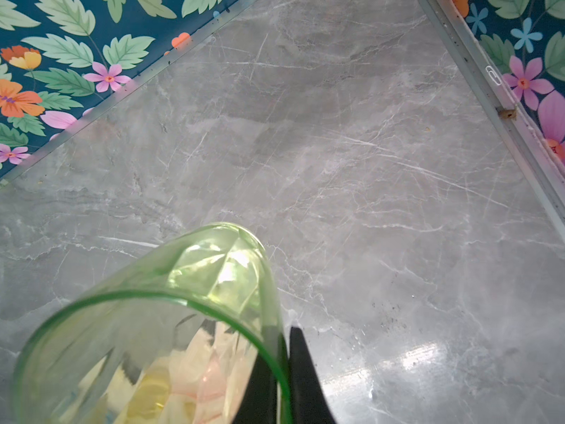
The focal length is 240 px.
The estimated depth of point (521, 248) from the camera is 0.250 m.
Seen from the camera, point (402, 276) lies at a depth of 0.276 m.
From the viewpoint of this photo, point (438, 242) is 0.269 m away.
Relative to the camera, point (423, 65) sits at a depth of 0.277 m.
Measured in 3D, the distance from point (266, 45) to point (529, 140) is 0.353 m.
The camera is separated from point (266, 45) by 0.325 m.
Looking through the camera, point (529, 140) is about 0.288 m away.
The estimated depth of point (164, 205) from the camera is 0.355 m.
